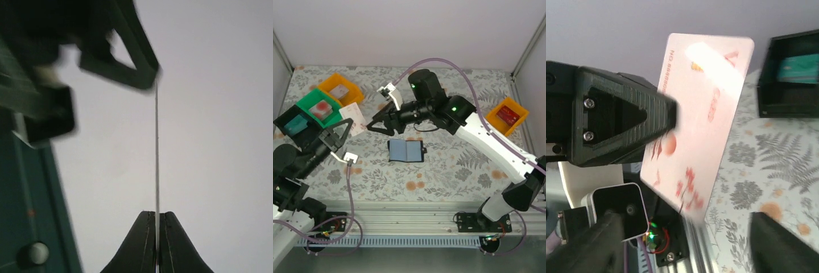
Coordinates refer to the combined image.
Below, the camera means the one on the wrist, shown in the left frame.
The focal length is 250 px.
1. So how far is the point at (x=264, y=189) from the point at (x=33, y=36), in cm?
58.1
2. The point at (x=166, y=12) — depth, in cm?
76.8
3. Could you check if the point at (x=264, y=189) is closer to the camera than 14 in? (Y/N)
N
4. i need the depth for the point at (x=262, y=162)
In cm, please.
57.3
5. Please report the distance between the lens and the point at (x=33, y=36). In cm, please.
15.0
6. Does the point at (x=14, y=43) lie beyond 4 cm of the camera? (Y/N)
Y
